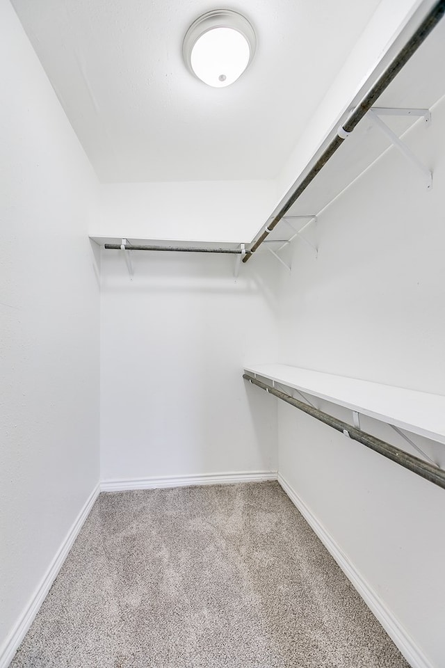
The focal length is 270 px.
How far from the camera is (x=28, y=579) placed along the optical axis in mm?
1102

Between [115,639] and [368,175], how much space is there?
215 cm

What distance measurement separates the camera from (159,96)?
142 cm

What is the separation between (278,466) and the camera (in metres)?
2.30

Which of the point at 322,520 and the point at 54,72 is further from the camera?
the point at 322,520

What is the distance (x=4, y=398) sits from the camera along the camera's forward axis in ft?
3.25

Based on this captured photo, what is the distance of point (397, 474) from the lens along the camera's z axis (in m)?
1.06

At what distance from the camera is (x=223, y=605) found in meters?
1.17

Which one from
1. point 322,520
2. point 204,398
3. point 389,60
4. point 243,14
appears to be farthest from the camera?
point 204,398

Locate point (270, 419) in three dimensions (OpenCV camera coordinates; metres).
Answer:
(0.40, 0.72, 2.32)

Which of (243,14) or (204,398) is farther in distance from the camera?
(204,398)

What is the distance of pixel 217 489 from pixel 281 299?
1.59m

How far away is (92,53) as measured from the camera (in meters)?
1.22

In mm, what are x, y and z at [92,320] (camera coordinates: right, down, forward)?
(-924, -96, 1938)

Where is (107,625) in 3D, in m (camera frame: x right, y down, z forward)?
(-0.46, 1.17, 1.10)

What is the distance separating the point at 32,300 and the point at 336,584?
1.87 meters

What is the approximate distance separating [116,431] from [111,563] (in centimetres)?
88

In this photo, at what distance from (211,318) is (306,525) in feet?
5.08

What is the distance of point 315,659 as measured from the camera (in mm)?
977

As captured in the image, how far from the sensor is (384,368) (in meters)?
1.11

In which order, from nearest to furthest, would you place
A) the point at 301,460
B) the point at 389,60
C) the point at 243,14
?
the point at 389,60 → the point at 243,14 → the point at 301,460

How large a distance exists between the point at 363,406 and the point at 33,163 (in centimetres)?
160
